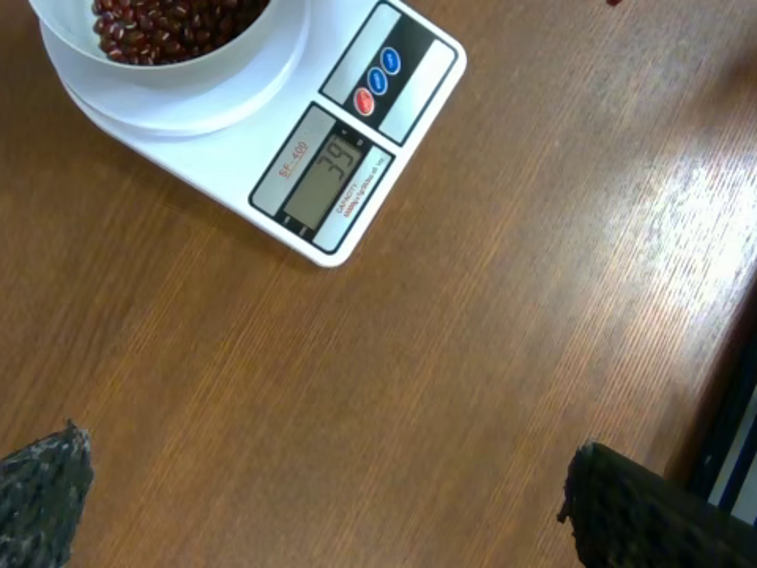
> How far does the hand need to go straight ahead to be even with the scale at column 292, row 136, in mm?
The approach depth from the fingertips to the scale at column 292, row 136 is about 215 mm.
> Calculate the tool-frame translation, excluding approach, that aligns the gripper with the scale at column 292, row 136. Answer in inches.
Aligning the claw with the scale at column 292, row 136 in the gripper's frame takes 0.9 in left and 0.9 in up.
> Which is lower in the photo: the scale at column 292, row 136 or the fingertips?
The fingertips are lower in the photo.
